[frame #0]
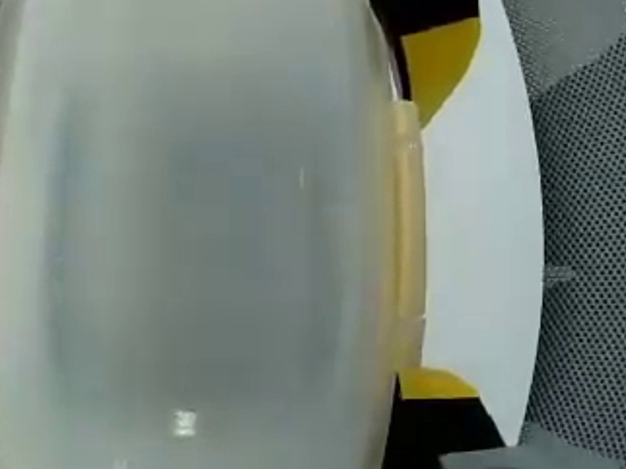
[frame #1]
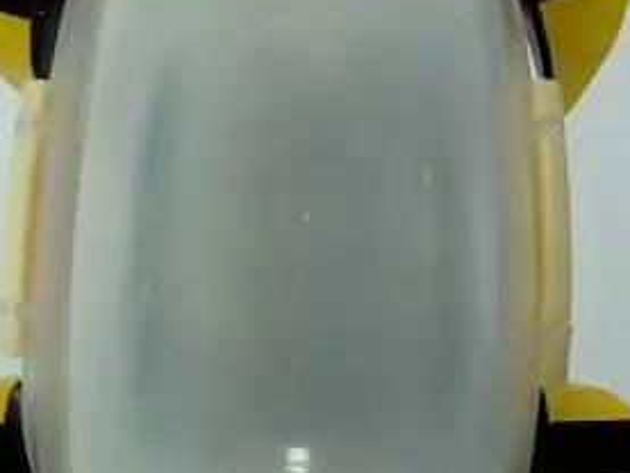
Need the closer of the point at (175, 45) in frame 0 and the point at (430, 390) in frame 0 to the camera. point at (430, 390) in frame 0
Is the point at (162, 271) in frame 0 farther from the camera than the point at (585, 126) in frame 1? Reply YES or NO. NO.
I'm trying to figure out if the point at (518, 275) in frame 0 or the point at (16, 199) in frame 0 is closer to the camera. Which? point at (16, 199) in frame 0
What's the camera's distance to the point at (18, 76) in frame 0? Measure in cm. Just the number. 11.3
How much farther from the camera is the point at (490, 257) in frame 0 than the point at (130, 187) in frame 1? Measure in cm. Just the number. 4.5
